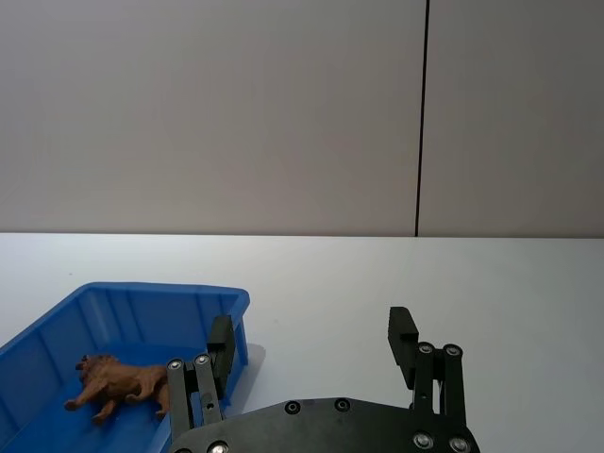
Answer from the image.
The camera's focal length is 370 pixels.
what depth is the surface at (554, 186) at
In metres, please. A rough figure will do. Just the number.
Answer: 0.52
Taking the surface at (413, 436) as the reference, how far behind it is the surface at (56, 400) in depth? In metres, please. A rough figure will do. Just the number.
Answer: 0.22
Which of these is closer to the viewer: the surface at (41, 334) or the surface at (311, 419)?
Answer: surface at (311, 419)
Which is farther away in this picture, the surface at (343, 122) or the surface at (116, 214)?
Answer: surface at (116, 214)
